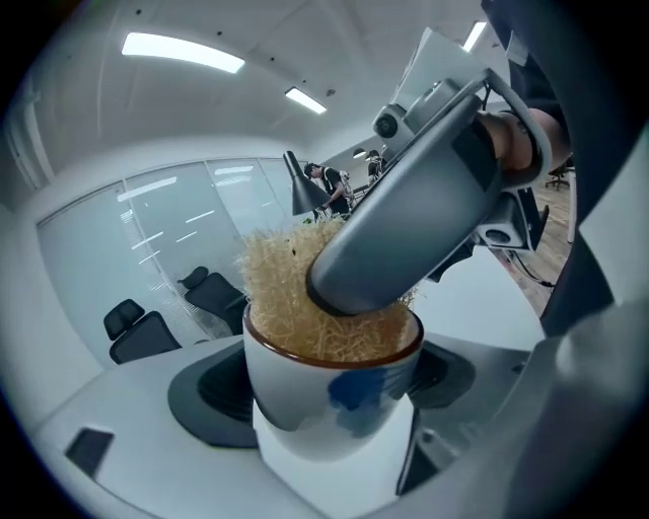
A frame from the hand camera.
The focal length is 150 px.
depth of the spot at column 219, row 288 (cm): 132
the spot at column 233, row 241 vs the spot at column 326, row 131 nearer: spot at column 233, row 241
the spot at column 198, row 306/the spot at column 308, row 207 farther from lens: spot at column 198, row 306
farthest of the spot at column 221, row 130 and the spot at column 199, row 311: spot at column 221, row 130
